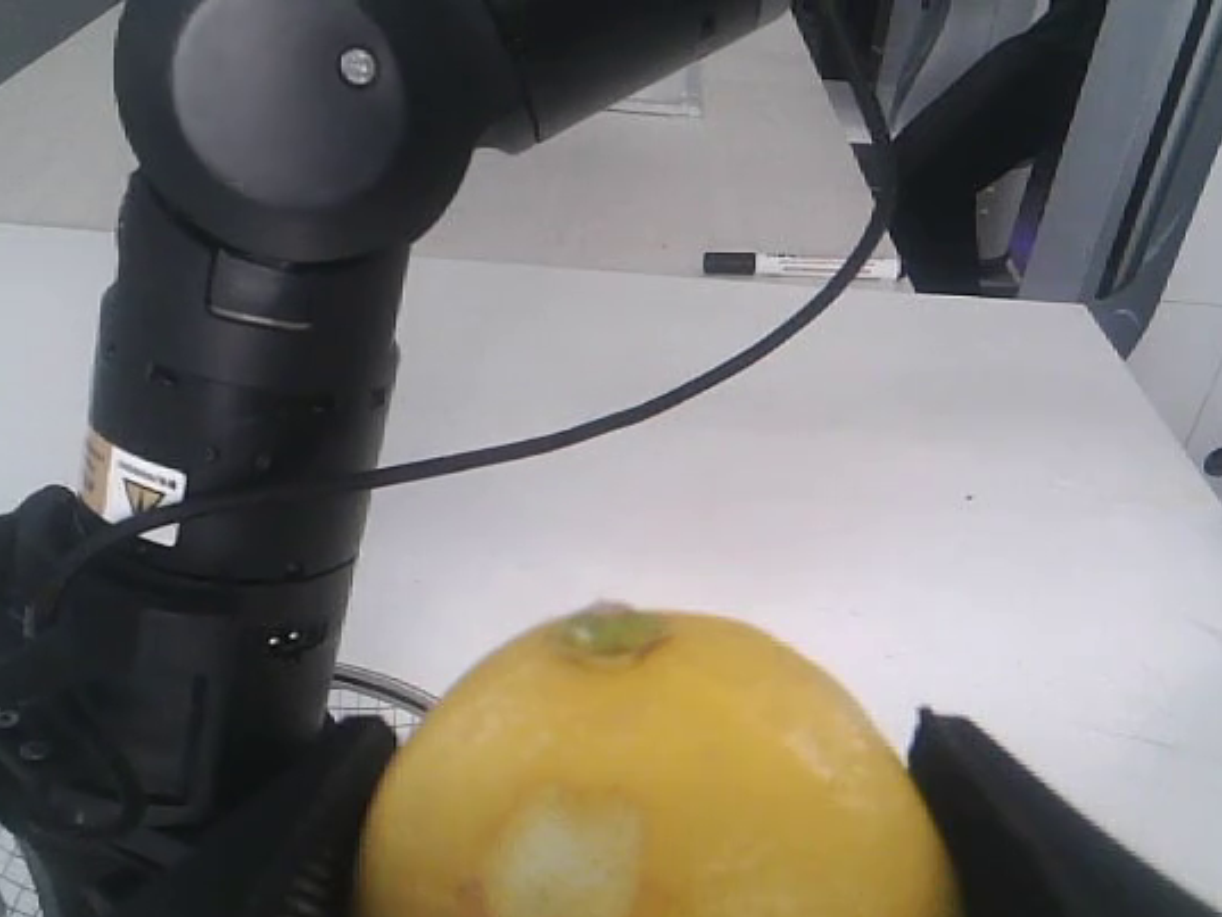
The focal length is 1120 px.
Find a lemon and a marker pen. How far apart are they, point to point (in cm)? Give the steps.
Lemon: pixel (654, 852), depth: about 8.1 cm
Marker pen: pixel (799, 269), depth: about 75.1 cm
Difference in the image plane: about 20.6 cm
Depth difference = 75.1 - 8.1 = 67.0 cm
Distance = sqrt(difference in the image plane^2 + depth difference^2) = sqrt(20.6^2 + 67.0^2) = 70.1 cm
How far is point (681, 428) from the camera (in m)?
0.585
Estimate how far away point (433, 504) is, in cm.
52.3
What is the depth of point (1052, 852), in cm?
8.7
